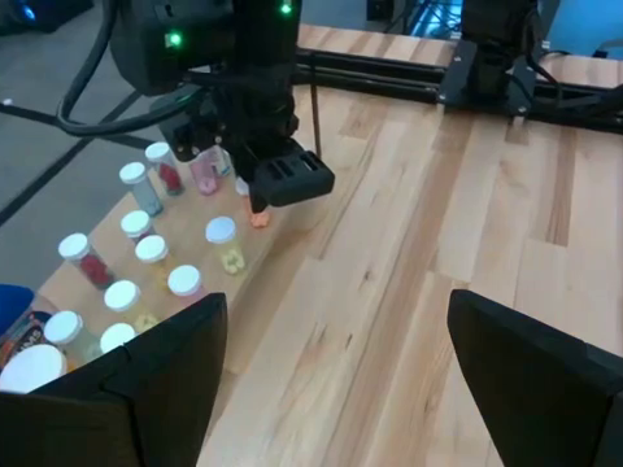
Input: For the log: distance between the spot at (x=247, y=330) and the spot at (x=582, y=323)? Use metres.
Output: 0.324 metres.
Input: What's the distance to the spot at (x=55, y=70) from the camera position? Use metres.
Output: 2.477 metres.
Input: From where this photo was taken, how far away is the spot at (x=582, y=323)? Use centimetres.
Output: 40.5 centimetres.
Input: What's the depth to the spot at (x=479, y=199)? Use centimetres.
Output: 51.3 centimetres.
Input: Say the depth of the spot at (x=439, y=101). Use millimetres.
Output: 604 millimetres.
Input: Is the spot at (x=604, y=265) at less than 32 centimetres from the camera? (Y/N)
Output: N.
